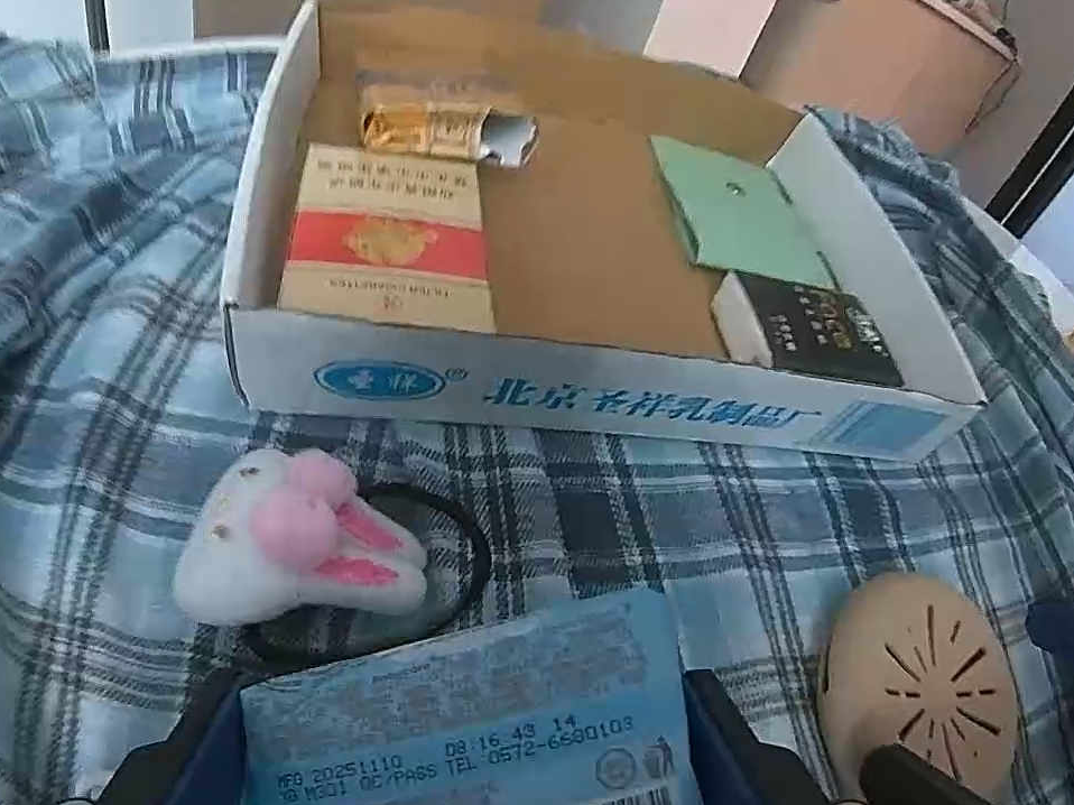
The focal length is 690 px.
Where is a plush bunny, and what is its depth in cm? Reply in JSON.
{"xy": [285, 531], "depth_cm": 13.2}
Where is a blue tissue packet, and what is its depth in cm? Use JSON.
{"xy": [428, 765], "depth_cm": 10.0}
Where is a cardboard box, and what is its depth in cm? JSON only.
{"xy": [590, 182], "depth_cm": 25.6}
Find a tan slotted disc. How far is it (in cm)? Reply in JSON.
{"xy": [914, 668], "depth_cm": 16.0}
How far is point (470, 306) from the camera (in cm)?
17.7
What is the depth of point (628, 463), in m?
0.195
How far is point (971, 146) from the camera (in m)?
1.347
